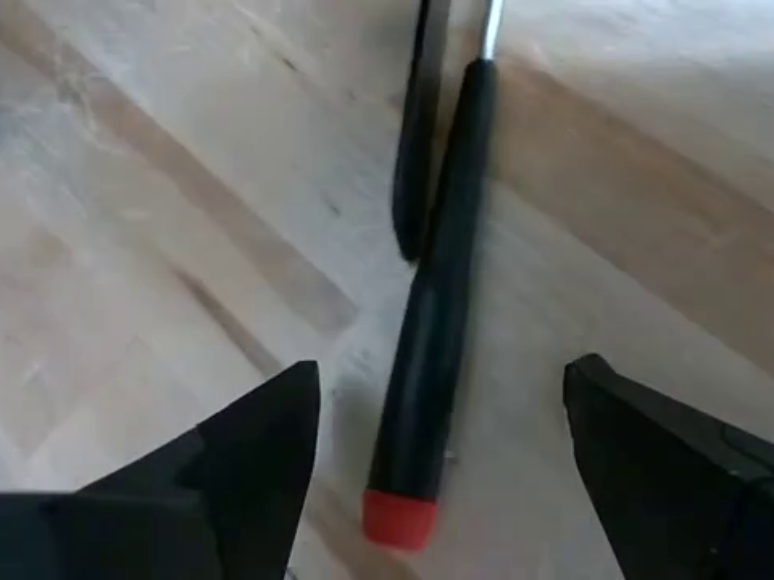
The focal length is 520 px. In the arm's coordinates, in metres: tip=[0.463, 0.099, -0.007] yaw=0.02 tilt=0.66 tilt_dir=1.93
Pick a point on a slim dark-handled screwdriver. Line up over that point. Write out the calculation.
Slim dark-handled screwdriver: at (431, 323)
Where the gripper would land: (444, 381)
Error right in the picture: about -0.003 m
Error up in the picture: about 0.012 m
Picture right, in the arm's axes = (cos(yaw), sin(yaw)) = (cos(0.02), sin(0.02)) = (1.000, 0.020)
Picture up, in the arm's axes = (-sin(yaw), cos(yaw)) = (-0.020, 1.000)
Move = error right * picture right + error up * picture up = -0.003 * (1.000, 0.020) + 0.012 * (-0.020, 1.000) = (-0.003, 0.012) m
Target = tip + move = (0.463, 0.099) + (-0.003, 0.012) = (0.460, 0.111) m
Length of the move = sqrt((-0.003)^2 + 0.012^2) = 0.012 m
Already lined up (within 0.02 m)? 0.012 < 0.02, so yes
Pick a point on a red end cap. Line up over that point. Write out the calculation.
Red end cap: at (397, 519)
Where the gripper would land: (444, 381)
Error right in the picture: about -0.010 m
Error up in the picture: about -0.026 m
Picture right, in the arm's axes = (cos(yaw), sin(yaw)) = (cos(0.02), sin(0.02)) = (1.000, 0.020)
Picture up, in the arm's axes = (-sin(yaw), cos(yaw)) = (-0.020, 1.000)
Move = error right * picture right + error up * picture up = -0.010 * (1.000, 0.020) + (-0.026) * (-0.020, 1.000) = (-0.009, -0.026) m
Target = tip + move = (0.463, 0.099) + (-0.009, -0.026) = (0.454, 0.073) m
Length of the move = sqrt((-0.009)^2 + (-0.026)^2) = 0.028 m
Already lined up (within 0.02 m)? 0.028 >= 0.02, so no
